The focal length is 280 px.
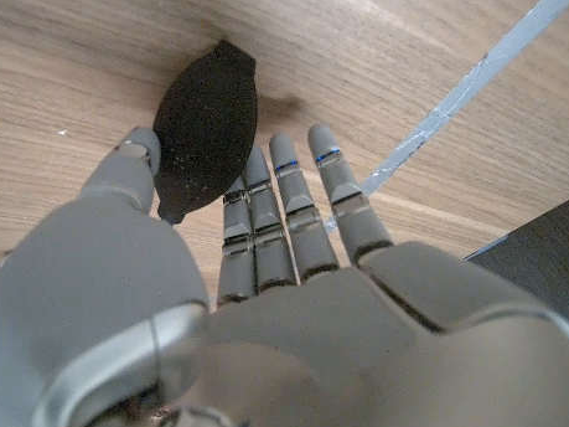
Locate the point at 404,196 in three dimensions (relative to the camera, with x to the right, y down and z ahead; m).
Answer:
(0.107, -0.014, 0.281)

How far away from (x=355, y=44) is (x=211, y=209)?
0.15 meters

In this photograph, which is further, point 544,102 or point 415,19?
point 544,102

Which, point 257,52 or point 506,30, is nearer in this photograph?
point 257,52

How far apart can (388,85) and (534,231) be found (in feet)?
4.87

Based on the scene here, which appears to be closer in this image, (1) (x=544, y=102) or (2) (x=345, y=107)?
(2) (x=345, y=107)

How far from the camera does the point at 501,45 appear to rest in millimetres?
190

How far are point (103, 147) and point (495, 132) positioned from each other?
11.40 inches

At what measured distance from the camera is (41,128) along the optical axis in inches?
6.17

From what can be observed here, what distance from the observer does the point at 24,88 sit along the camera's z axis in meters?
0.14

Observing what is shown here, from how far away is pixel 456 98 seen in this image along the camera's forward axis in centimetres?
21.1

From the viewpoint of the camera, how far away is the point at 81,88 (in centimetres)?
14.7

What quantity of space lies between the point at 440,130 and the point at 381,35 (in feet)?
0.30

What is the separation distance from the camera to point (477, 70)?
19.9 cm

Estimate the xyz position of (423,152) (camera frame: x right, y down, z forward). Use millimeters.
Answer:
(105, -44, 242)

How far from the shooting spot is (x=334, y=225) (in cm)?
27.6

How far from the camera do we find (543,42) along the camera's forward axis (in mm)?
195
